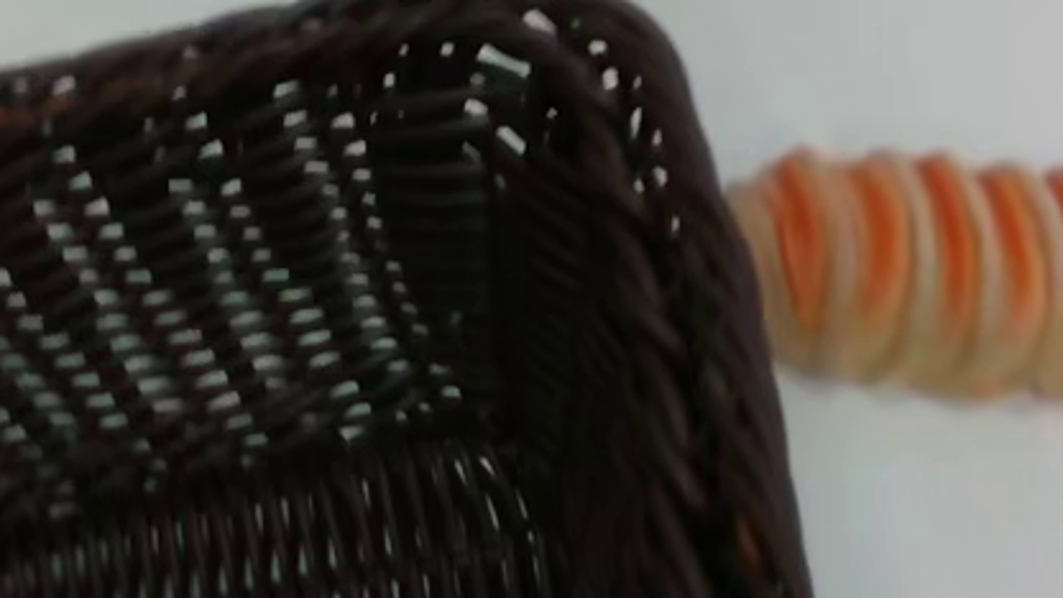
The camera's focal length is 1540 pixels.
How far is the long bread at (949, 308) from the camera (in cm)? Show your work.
Physical size ≈ 6.2 cm
Opposite edges: (948, 397), (953, 156)
Apparent size = sqrt((953 - 948)^2 + (397 - 156)^2) = 241 px
Depth = focal length * physical size / apparent size = 1540 * 6.2 / 241 = 39.6 cm
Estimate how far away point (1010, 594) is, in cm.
38.7
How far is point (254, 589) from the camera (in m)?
0.374
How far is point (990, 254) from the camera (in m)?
0.391
